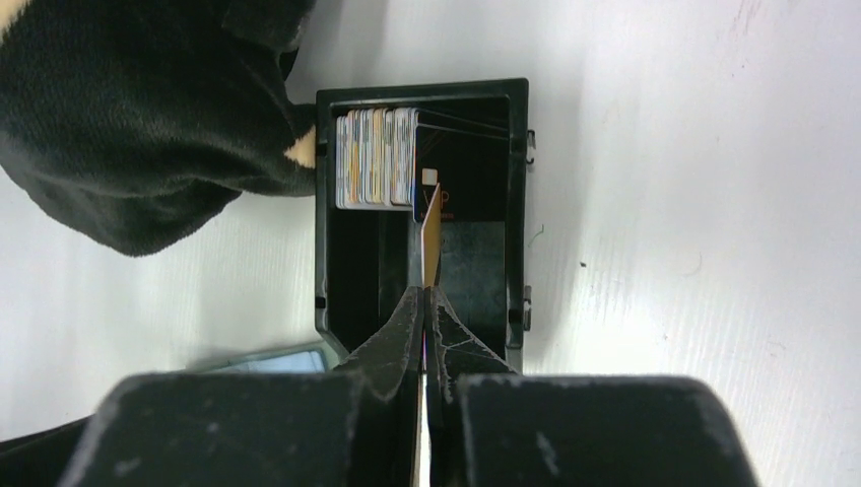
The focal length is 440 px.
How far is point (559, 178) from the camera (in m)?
0.30
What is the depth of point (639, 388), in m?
0.03
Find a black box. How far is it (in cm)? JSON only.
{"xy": [369, 264], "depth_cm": 30.5}
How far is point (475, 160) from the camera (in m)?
0.25
